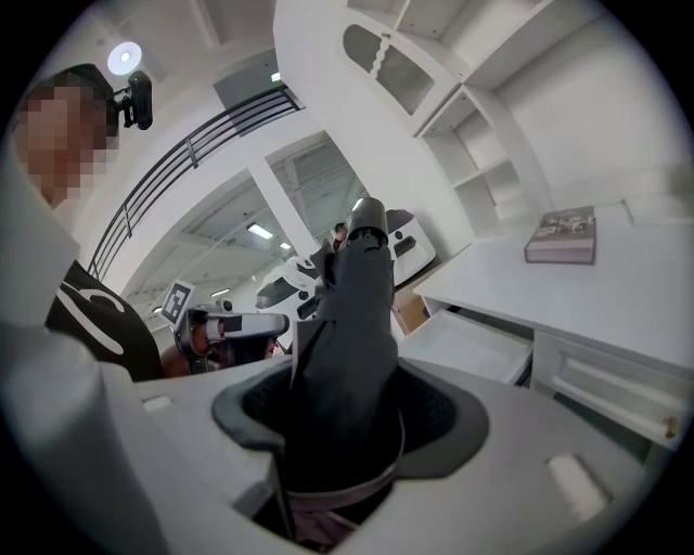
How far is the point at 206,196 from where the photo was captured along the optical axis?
1424 mm

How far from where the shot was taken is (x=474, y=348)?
415 mm

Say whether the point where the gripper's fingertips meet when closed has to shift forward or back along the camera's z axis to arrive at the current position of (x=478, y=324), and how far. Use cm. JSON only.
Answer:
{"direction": "forward", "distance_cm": 28.8}

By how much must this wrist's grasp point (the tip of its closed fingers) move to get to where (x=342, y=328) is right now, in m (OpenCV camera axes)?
(0.004, -0.022, -0.013)

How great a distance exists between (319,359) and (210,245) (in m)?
3.705

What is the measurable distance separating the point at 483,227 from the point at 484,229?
0.46 inches

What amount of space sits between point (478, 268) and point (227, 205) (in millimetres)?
3108

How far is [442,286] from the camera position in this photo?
47.5 cm

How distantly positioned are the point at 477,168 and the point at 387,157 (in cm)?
74.1

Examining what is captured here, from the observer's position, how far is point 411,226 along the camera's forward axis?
1.004 metres

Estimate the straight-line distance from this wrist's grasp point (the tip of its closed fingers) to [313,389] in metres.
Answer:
0.033

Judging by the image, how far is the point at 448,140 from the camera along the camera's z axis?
0.543m

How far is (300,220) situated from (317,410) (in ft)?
5.785

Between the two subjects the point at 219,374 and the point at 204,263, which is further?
the point at 204,263

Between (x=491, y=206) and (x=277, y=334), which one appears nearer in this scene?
(x=277, y=334)

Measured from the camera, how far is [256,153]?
1.486 meters

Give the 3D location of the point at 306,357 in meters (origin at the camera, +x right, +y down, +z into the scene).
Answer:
(-0.023, 0.046, 0.084)

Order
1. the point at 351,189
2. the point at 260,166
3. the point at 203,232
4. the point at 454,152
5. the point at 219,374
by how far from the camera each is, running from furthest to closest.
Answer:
the point at 351,189 → the point at 203,232 → the point at 260,166 → the point at 454,152 → the point at 219,374

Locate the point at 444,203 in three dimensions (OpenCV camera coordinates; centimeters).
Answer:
(61.9, -46.6, 91.4)

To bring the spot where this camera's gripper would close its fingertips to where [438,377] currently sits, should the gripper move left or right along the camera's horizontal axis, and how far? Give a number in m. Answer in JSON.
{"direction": "right", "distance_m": 0.053}

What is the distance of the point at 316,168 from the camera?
271.0cm

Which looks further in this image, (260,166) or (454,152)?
(260,166)

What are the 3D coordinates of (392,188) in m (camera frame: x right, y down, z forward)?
(0.391, -0.772, 1.317)

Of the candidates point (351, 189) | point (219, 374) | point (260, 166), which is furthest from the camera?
point (351, 189)

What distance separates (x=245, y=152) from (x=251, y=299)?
155.36 inches

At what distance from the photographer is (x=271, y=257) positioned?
470.0 centimetres

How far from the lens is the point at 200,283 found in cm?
360.5
